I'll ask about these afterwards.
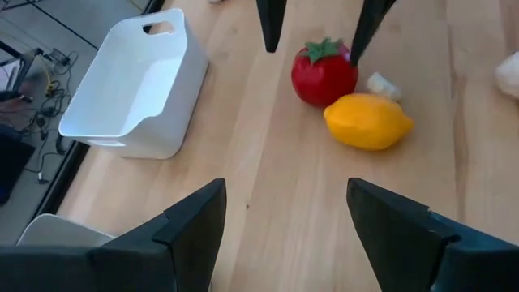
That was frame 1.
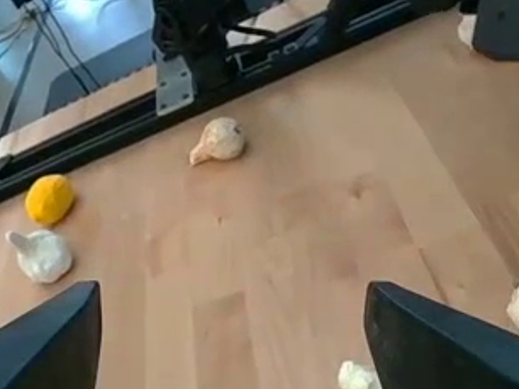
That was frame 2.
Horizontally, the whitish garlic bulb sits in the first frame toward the right.
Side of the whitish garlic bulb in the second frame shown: left.
